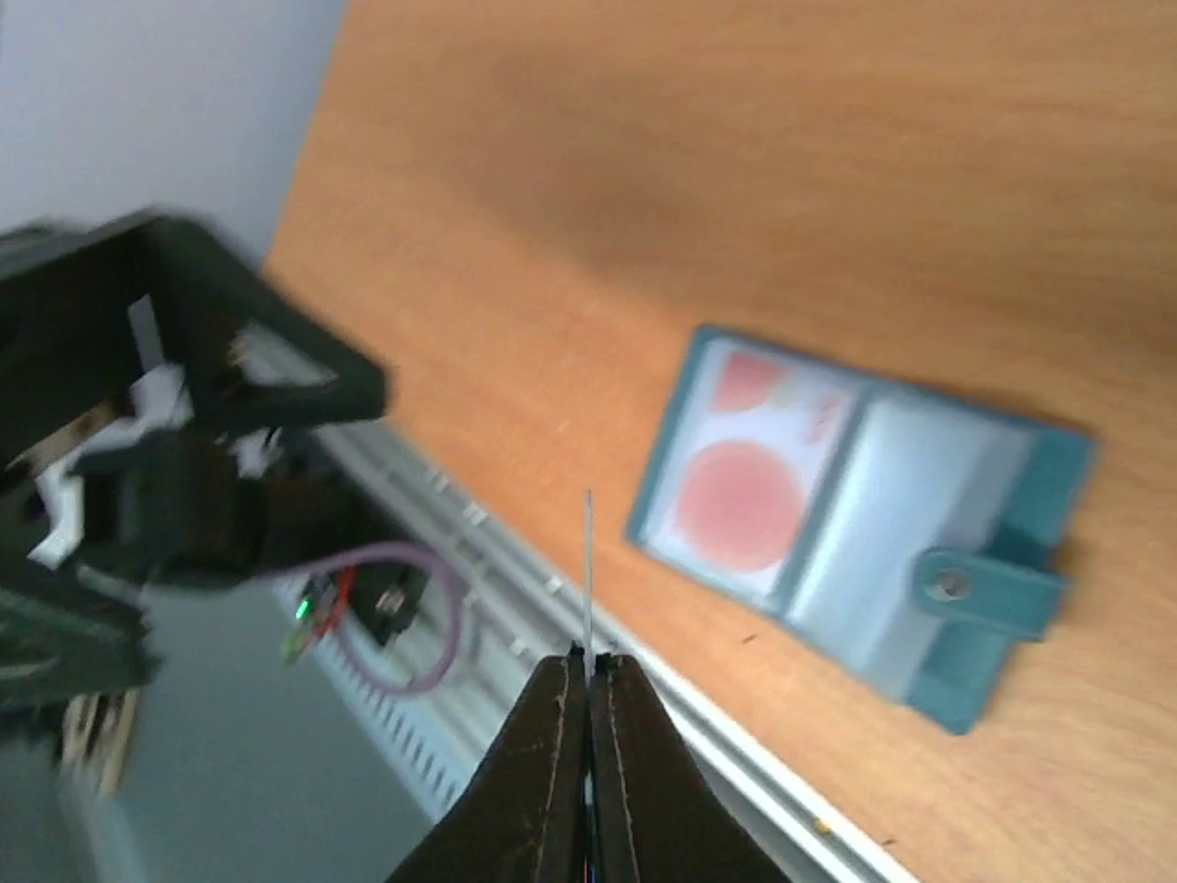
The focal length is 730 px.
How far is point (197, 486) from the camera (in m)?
0.38
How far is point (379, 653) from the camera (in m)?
0.45
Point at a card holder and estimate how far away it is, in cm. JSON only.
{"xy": [885, 516], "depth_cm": 25.0}
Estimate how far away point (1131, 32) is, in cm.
22.9
